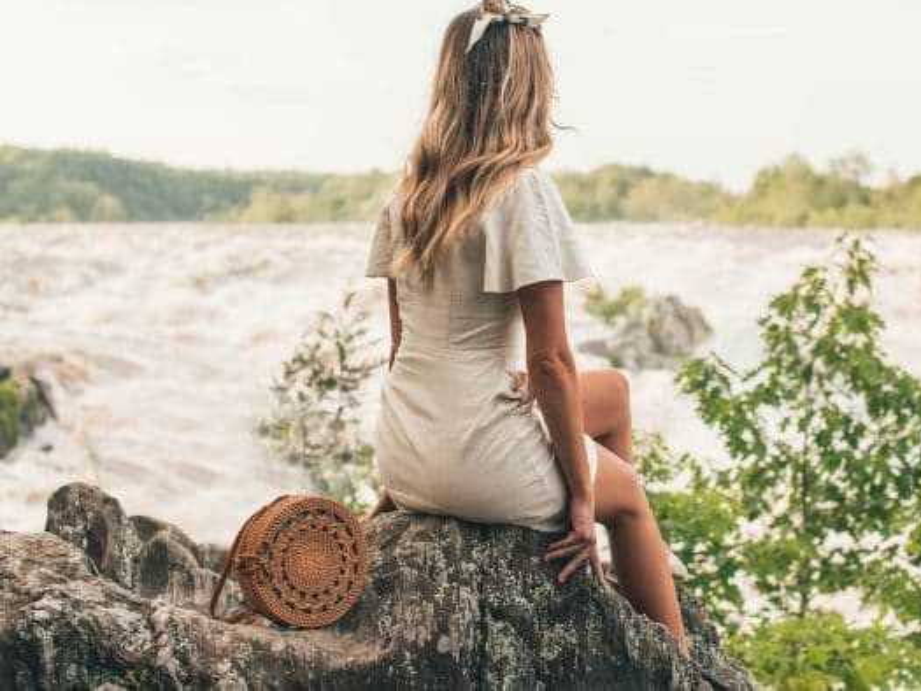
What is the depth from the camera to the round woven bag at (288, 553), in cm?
252.9
